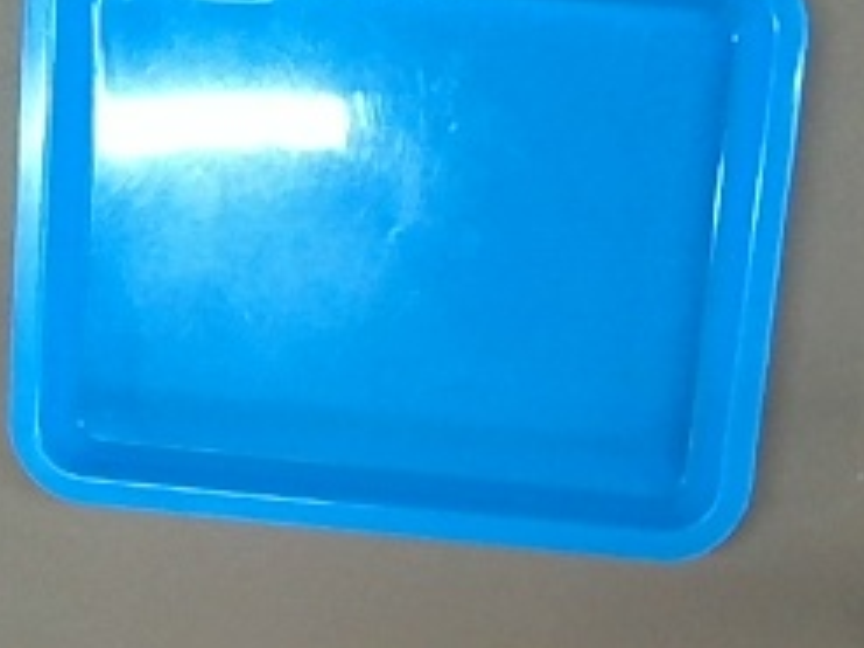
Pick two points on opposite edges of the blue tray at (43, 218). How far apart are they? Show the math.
Real span ~ 33.3 cm
Edges: (20, 191), (780, 260)
Apparent span = sqrt((780 - 20)**2 + (260 - 191)**2) = 763 px
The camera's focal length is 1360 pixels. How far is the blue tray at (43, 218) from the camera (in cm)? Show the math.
Distance = focal length * real span / apparent span = 1360 * 33.3 / 763 = 59.4 cm
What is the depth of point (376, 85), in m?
0.60
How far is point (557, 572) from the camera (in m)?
0.64
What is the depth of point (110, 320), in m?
0.63
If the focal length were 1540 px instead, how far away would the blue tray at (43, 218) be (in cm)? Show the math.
Distance = focal length * real span / apparent span = 1540 * 33.3 / 763 = 67.2 cm
